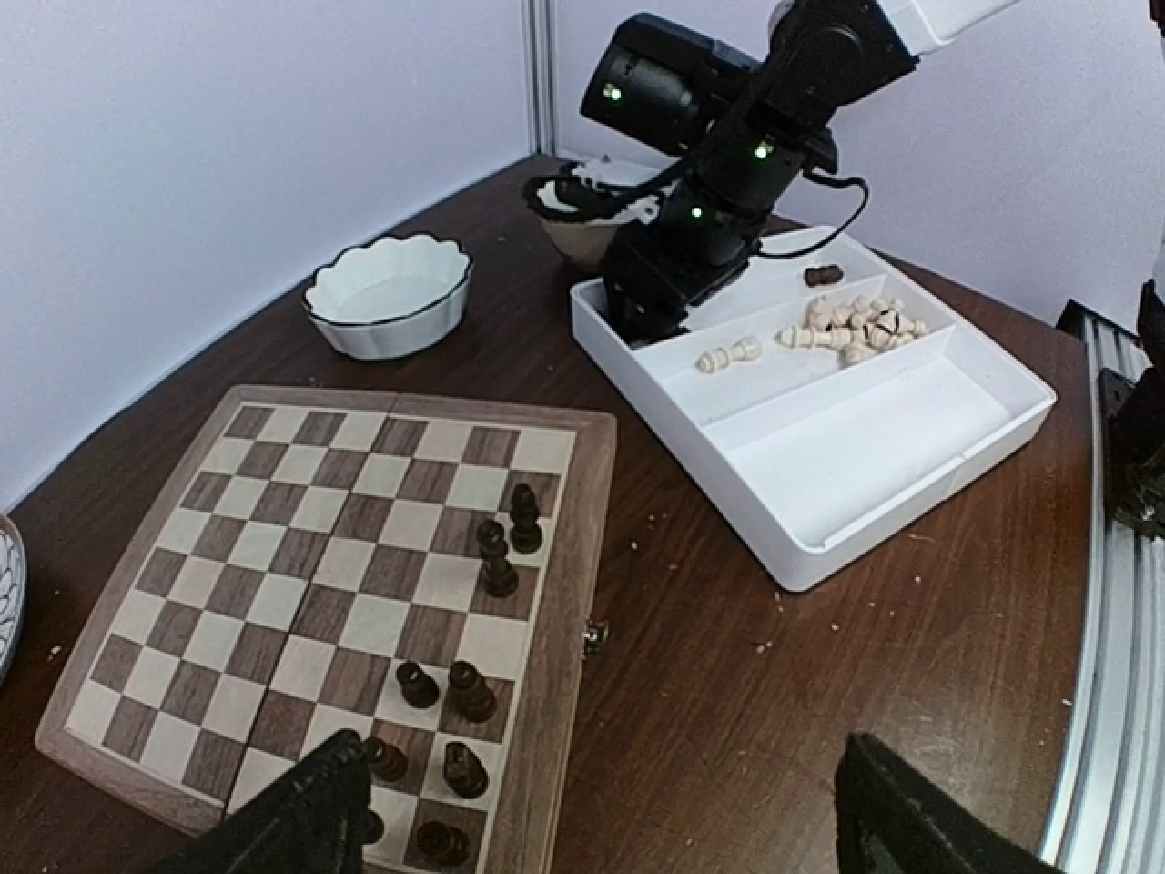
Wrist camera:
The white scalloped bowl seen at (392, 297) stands 4 centimeters high.
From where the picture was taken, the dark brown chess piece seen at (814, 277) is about 51 centimeters away.
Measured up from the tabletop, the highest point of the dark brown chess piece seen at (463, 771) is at 5 centimeters.
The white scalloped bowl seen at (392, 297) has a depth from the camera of 50 centimeters.
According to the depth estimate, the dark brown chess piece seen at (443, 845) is 20 centimeters from the camera.
